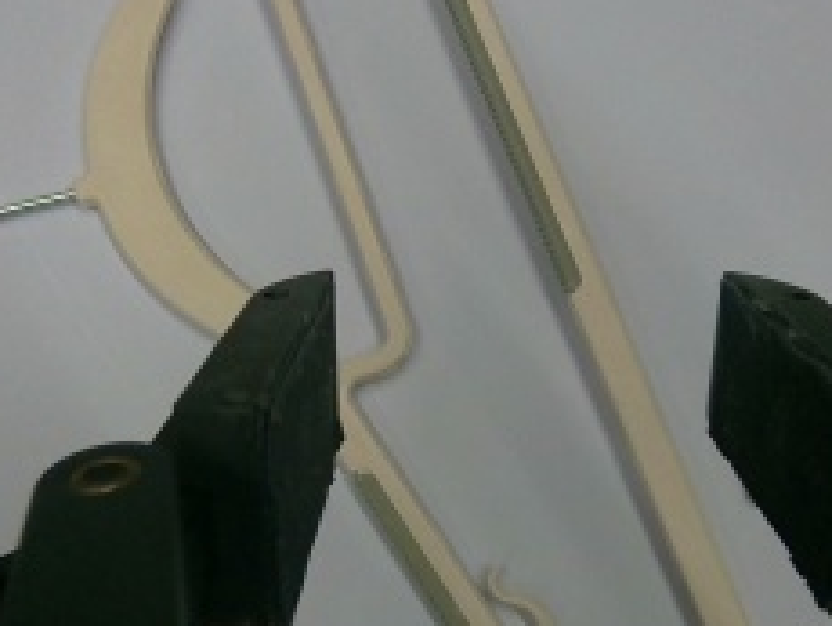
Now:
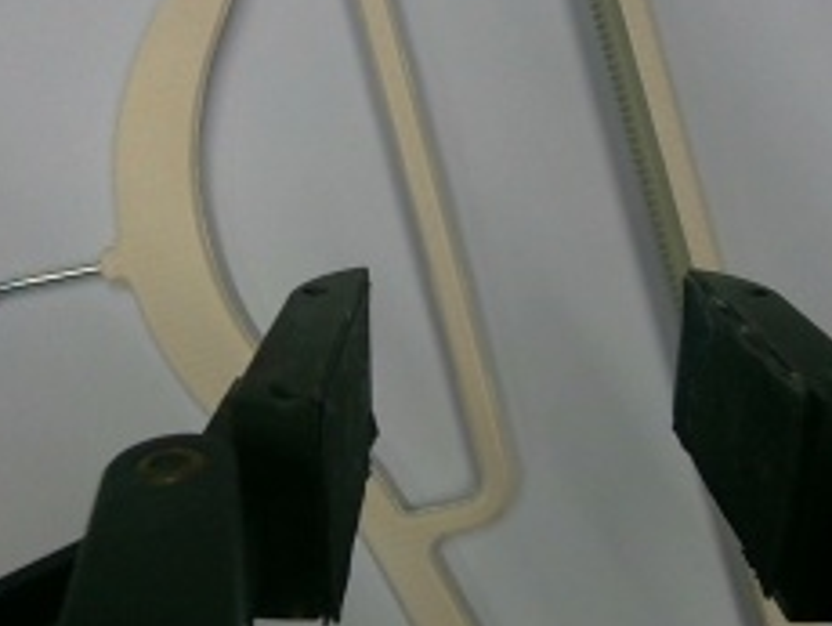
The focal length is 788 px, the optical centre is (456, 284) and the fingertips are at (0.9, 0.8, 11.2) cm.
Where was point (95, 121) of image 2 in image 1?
[68, 88]
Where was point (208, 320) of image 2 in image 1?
[164, 230]
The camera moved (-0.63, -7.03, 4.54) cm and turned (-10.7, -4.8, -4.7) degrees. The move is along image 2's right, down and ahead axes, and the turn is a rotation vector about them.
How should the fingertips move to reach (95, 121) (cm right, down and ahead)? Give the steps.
Same point in image 1: (68, 88)
Lens distortion: small
Corrected for the turn = (68, 88) rotated by (10.7, 4.8, 4.7) degrees = (147, -97)
Parallax in y = -97 - 121 = -218 px
Pixels from centre = -97 - 284 = -381 px
Depth = (focal length * move down - pixels from centre * move ahead) / parallax = (788 * (-7.03) - (-381) * 4.54) / (-218) = (-5539.64 - (-1729.74)) / (-218) = -3809.9 / (-218) = 17.5 cm
Right of the camera = (x - centre x) * depth / focal length = (95 - 456) * 17.5 / 788 = -8.0 cm
Down from the camera = (y - centre y) * depth / focal length = (121 - 284) * 17.5 / 788 = -3.6 cm
Offset = (right, down, depth) - fingertips = (-8.0, -3.6, 17.5) - (0.9, 0.8, 11.2) = (-8.9, -4.4, 6.3) cm
Between the fingers? no
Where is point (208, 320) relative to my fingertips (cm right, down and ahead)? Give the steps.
Same point in image 1: (164, 230)
Lens distortion: small
Corrected for the turn = (164, 230) rotated by (10.7, 4.8, 4.7) degrees = (240, 61)
Parallax in y = 61 - 320 = -259 px
Pixels from centre = 61 - 284 = -223 px
Depth = (focal length * move down - pixels from centre * move ahead) / parallax = (788 * (-7.03) - (-223) * 4.54) / (-259) = (-5539.64 - (-1012.42)) / (-259) = -4527.22 / (-259) = 17.5 cm
Right of the camera = (x - centre x) * depth / focal length = (208 - 456) * 17.5 / 788 = -5.5 cm
Down from the camera = (y - centre y) * depth / focal length = (320 - 284) * 17.5 / 788 = 0.8 cm
Offset = (right, down, depth) - fingertips = (-5.5, 0.8, 17.5) - (0.9, 0.8, 11.2) = (-6.4, 0.0, 6.3) cm
Between the fingers? no
